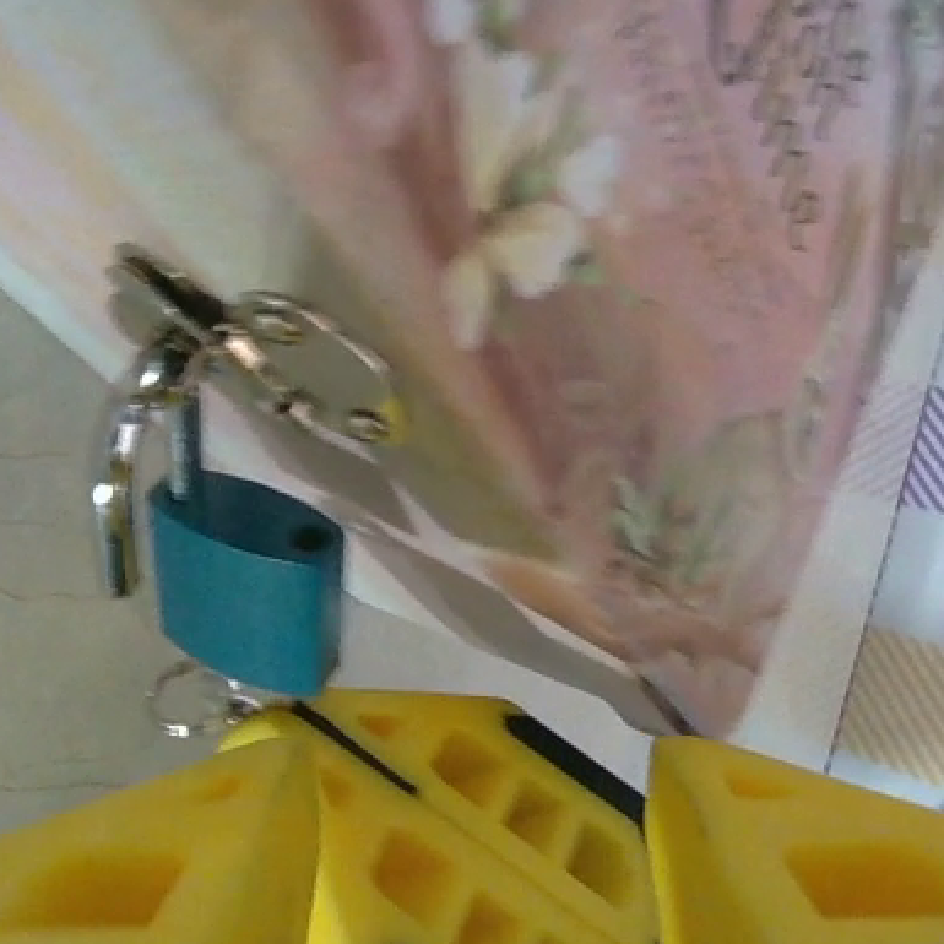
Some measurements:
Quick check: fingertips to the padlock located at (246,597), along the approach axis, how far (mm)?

That'd be 23 mm.

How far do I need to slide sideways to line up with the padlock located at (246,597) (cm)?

That's 2.7 cm to the left.

